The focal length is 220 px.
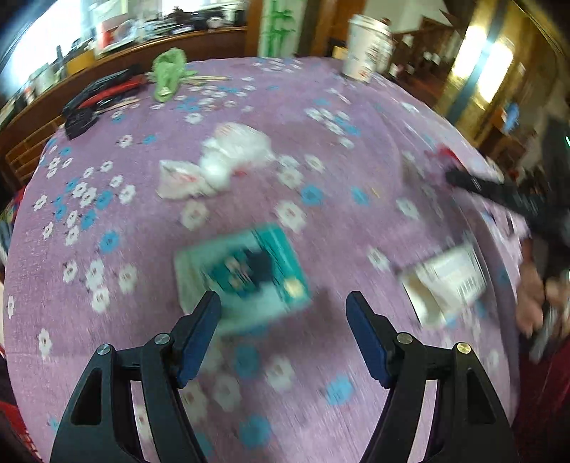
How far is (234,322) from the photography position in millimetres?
115

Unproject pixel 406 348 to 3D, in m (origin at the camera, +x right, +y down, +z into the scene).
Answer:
(0.046, 0.042, 0.065)

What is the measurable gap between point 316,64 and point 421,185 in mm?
471

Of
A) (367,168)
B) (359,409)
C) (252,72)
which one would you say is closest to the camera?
(359,409)

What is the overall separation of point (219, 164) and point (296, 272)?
3.86 inches

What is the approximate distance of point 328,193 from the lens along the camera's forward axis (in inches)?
7.75

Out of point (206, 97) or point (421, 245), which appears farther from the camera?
point (206, 97)

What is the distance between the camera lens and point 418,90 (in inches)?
78.86

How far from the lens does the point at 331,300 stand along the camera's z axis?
14.4 centimetres

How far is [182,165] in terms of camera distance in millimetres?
150

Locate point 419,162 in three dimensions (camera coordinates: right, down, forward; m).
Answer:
(0.193, -0.107, 0.256)

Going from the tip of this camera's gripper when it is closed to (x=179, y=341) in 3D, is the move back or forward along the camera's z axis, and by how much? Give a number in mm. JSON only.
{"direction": "back", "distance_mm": 60}

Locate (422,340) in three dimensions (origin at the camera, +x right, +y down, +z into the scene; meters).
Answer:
(0.109, 0.081, 0.133)

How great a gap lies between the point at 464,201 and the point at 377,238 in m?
0.191

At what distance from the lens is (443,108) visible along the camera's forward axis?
4.141 feet

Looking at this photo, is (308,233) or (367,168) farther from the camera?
(367,168)

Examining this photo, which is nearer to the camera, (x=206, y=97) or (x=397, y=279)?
(x=397, y=279)

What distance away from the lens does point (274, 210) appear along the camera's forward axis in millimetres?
177

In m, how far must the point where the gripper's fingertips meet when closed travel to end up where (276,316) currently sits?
0.017

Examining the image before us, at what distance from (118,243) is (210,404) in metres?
0.139

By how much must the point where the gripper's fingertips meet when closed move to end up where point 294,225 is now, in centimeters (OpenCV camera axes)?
(0.8, -4.4, 4.2)

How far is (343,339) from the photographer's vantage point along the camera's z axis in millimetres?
131

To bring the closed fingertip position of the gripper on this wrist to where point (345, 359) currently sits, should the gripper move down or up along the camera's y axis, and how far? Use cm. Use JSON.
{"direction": "down", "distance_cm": 4.5}

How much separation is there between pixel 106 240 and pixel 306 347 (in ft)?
0.584

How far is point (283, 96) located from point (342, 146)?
149 millimetres

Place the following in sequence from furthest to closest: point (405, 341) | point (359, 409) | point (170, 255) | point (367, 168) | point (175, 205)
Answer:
point (367, 168) > point (175, 205) > point (170, 255) > point (359, 409) > point (405, 341)

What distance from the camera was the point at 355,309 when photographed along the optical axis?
0.325 feet
